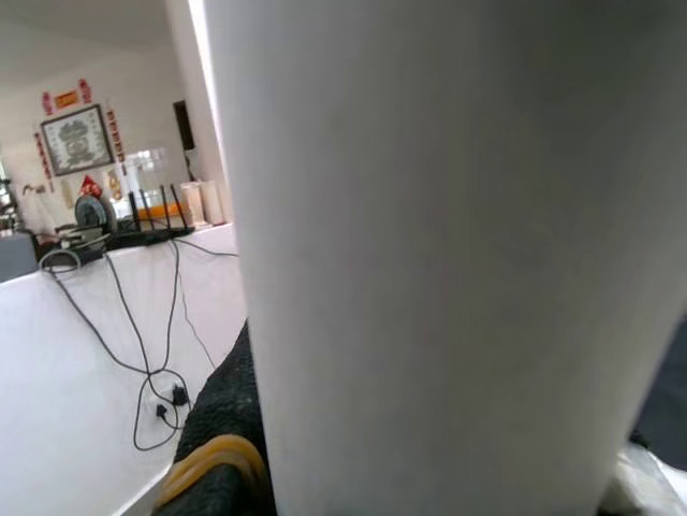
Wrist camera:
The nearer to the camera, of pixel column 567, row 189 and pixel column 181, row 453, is pixel column 567, row 189.
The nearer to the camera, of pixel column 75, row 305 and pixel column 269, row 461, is pixel column 269, row 461.
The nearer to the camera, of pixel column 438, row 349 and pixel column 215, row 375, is pixel column 438, row 349.
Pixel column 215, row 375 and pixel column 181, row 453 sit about 13 mm from each other.
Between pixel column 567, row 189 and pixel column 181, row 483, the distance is 63 mm.
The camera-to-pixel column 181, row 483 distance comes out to 63 mm.
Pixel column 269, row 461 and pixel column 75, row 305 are 1233 mm apart.
